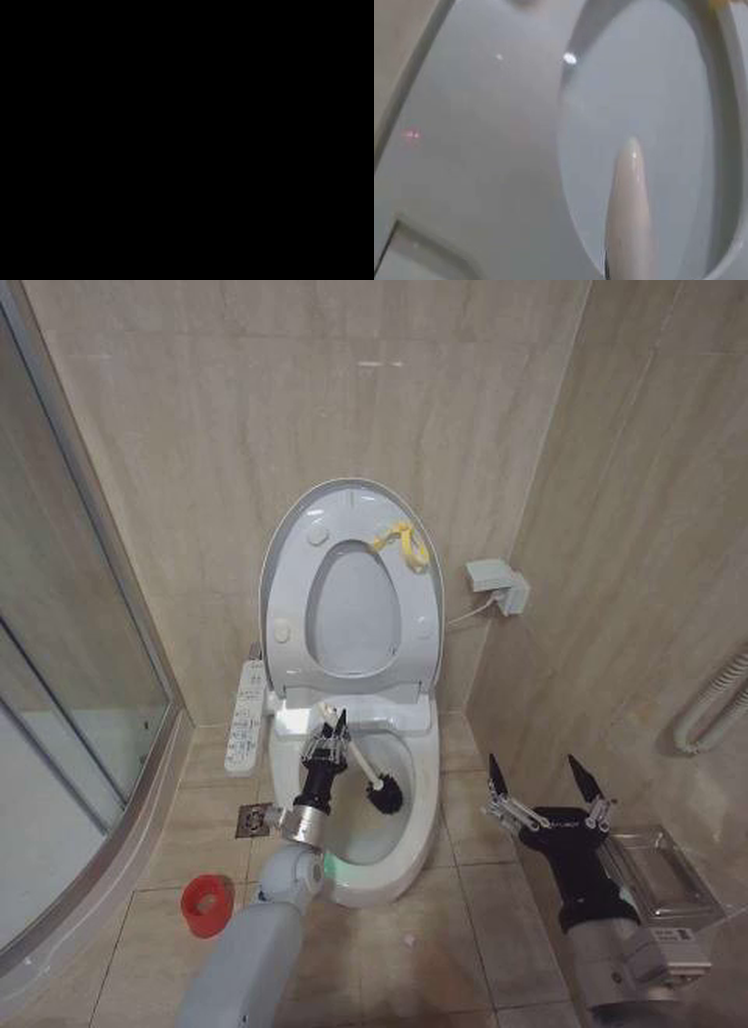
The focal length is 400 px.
The segment joining point (x=612, y=53) and the handle seen at (x=631, y=241) has a length of 0.27 m.
Of point (x=612, y=53) and the handle seen at (x=631, y=241), the camera is closer to the handle seen at (x=631, y=241).
Point (x=509, y=273) lies at roughly 0.31 m from the camera.
In this image, the depth of point (x=732, y=114) is roughly 0.43 m.
